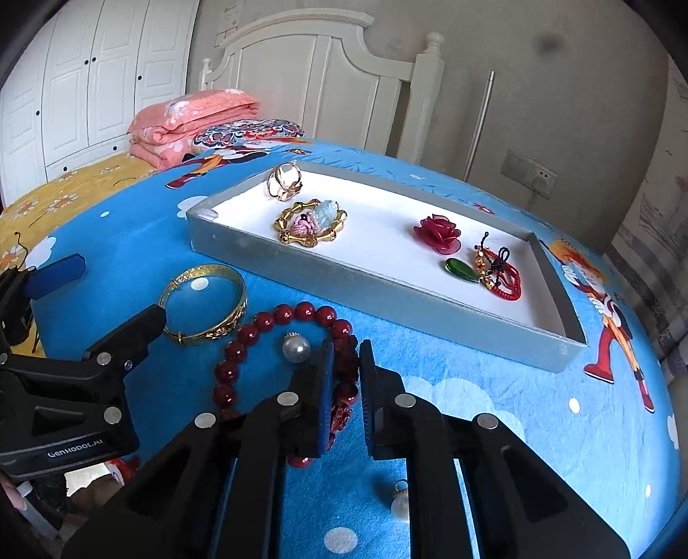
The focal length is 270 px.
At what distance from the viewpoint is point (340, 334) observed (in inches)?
5.45

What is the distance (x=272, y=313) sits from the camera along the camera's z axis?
14.5 centimetres

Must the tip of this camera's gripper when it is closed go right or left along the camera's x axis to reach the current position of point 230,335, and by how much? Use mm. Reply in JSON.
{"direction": "left", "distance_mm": 64}

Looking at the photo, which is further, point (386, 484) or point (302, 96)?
point (302, 96)

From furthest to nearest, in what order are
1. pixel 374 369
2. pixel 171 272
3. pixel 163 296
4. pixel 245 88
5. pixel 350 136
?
1. pixel 245 88
2. pixel 350 136
3. pixel 171 272
4. pixel 163 296
5. pixel 374 369

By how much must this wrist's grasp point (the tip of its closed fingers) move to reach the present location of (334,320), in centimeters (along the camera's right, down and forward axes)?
(-0.7, -1.6, 1.8)

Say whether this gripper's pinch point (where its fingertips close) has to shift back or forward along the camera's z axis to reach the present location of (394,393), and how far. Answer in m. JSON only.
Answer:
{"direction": "back", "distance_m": 0.045}

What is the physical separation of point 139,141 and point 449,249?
1463mm

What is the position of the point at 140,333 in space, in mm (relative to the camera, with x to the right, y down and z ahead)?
(-96, 23, 95)

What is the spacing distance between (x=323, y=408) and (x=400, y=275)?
132 mm

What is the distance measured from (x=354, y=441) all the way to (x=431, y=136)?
89.5 centimetres

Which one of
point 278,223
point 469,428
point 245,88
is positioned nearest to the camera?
point 469,428

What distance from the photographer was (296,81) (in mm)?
866

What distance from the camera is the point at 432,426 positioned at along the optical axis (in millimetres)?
65

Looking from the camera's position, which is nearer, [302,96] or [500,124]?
[500,124]

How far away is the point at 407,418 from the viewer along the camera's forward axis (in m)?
0.070

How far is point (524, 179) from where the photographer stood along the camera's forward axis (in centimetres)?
63.1

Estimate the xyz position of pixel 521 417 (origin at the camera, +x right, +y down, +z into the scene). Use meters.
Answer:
(0.101, 0.076, 0.113)

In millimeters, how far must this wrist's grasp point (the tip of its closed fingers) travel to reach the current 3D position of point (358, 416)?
30

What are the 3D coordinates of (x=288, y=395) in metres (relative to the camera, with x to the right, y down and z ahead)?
(-0.019, 0.037, 0.081)

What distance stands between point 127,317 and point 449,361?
0.654ft

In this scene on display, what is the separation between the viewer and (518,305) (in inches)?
7.35

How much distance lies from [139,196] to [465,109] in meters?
0.858

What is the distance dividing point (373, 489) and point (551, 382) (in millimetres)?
140

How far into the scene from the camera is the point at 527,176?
2.034 feet

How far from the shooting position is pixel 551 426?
107 millimetres

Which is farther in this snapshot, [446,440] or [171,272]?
[171,272]
